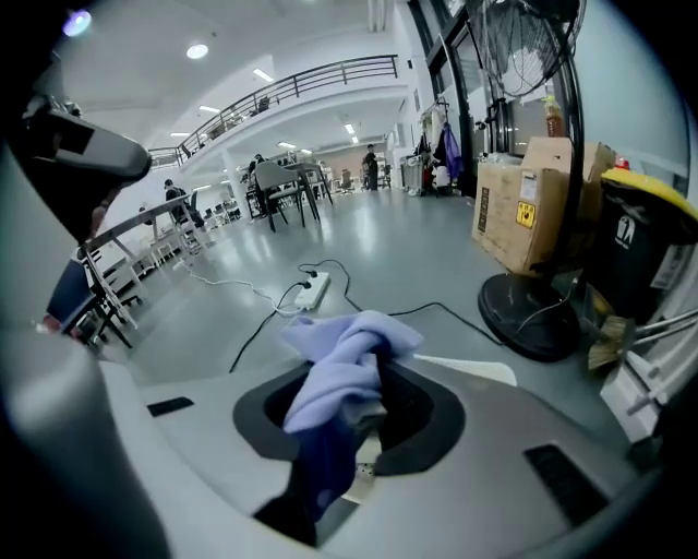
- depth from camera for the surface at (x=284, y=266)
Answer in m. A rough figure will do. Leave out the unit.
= 1.03
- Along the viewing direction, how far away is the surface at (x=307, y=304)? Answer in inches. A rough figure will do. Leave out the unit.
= 26
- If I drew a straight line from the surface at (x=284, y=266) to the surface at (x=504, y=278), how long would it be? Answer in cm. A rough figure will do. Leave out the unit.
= 118
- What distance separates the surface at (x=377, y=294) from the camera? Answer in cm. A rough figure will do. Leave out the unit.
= 67
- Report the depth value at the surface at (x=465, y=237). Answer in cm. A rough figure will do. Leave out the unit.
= 98
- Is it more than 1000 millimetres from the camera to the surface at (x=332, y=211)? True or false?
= True
